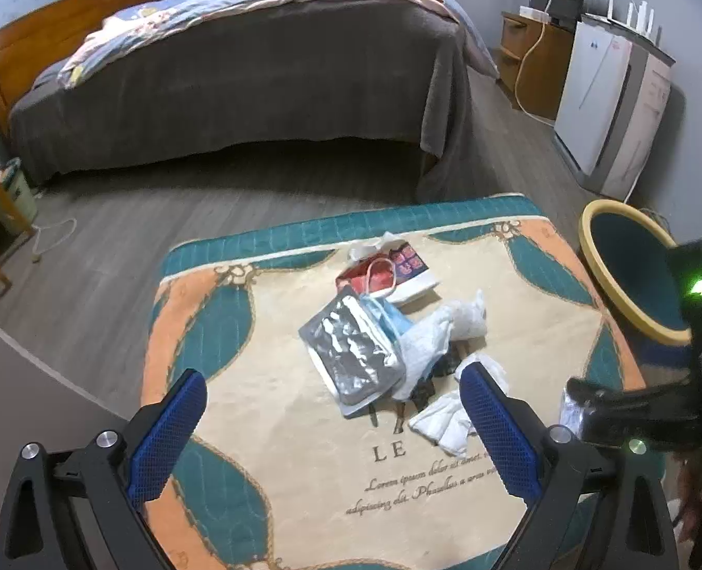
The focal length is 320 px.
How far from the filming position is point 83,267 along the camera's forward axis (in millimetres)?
664

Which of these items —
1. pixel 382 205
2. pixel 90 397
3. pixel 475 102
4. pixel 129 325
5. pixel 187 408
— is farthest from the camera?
pixel 475 102

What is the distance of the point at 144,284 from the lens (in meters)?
0.625

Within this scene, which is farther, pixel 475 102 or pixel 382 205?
pixel 475 102

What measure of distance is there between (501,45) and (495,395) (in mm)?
1983

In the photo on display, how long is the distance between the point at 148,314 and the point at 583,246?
0.776 m

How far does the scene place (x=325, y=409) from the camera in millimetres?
251

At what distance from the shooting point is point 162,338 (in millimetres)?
282

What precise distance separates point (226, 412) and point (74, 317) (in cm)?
65.5

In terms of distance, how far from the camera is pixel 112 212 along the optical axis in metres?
0.797

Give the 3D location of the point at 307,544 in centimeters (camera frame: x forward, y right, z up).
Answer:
(17.9, -2.9, -19.5)

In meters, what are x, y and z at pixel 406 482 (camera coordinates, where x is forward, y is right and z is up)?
(0.211, 0.045, -0.153)

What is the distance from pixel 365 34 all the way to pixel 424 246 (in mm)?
499

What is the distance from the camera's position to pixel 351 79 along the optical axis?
0.585m

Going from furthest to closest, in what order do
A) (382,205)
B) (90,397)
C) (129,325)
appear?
(382,205) → (129,325) → (90,397)

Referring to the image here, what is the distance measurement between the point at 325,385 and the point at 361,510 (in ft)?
0.366

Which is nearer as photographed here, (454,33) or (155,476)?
(155,476)

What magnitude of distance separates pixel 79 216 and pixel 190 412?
1.187m

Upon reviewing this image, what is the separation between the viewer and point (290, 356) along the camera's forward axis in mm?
280

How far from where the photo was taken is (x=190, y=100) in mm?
666

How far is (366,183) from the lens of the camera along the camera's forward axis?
0.809 meters

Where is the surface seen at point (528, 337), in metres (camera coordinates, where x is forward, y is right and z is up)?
(0.282, 0.178, -0.053)

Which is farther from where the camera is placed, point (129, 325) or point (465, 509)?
point (129, 325)
